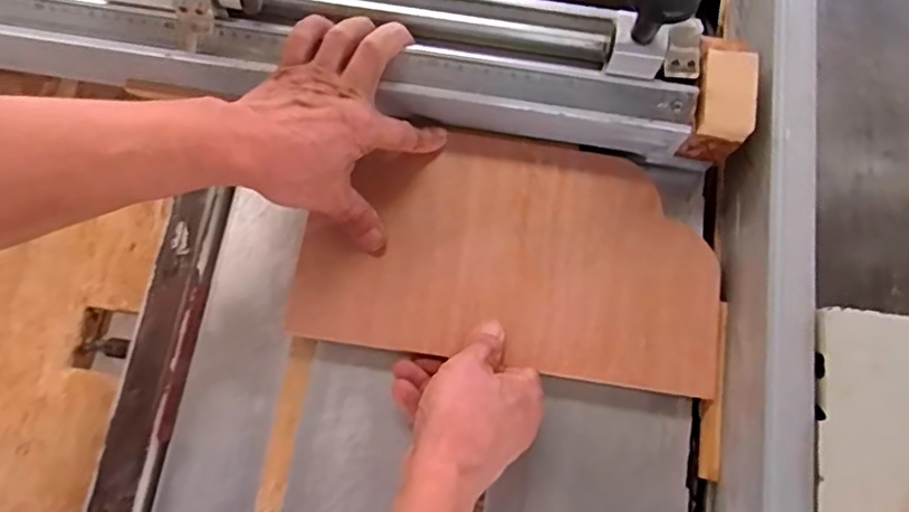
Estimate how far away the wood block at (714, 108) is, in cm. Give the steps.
Edge pixels: (738, 40), (710, 162)
True span ≈ 9.6 cm
Apparent span = √((738 - 710)² + (162 - 40)²) = 125 px
Focal length ≈ 620 px
Depth = focal length × true span / apparent span = 620 × 9.6 / 125 = 47.6 cm
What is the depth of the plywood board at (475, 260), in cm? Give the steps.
Edge pixels: (306, 224), (720, 290)
True span ≈ 32.0 cm
Apparent span = √((720 - 306)² + (290 - 224)²) = 419 px
Depth = focal length × true span / apparent span = 620 × 32.0 / 419 = 47.4 cm
